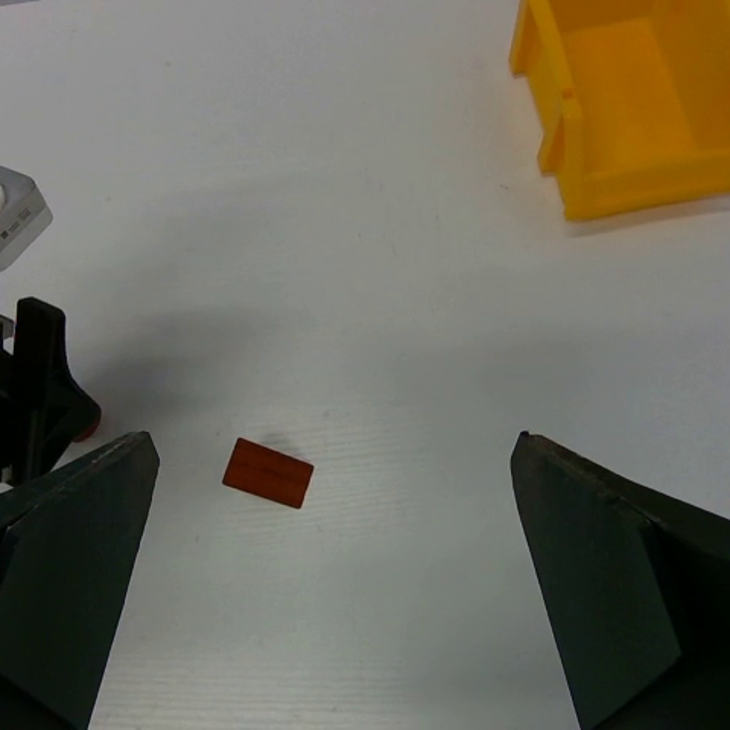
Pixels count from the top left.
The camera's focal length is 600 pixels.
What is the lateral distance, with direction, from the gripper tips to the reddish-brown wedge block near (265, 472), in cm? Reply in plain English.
Lining my fingers up with the reddish-brown wedge block near (265, 472) takes a sideways move of 4.0 centimetres left.
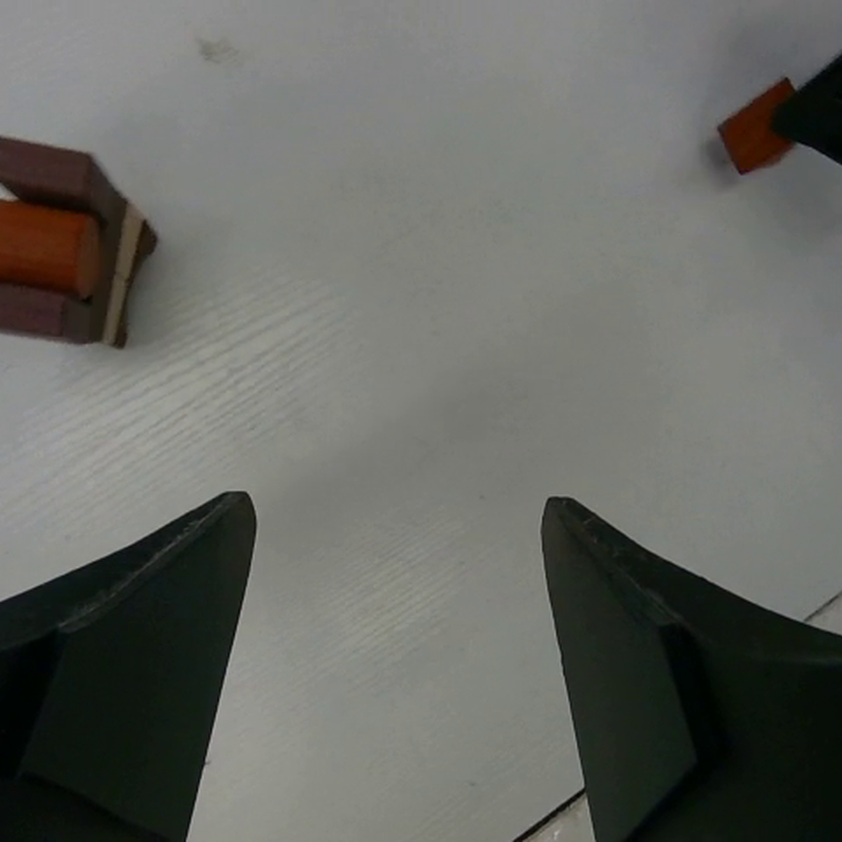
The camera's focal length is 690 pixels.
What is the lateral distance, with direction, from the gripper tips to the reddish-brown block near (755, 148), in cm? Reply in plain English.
Lining my fingers up with the reddish-brown block near (755, 148) takes a sideways move of 17.5 centimetres right.
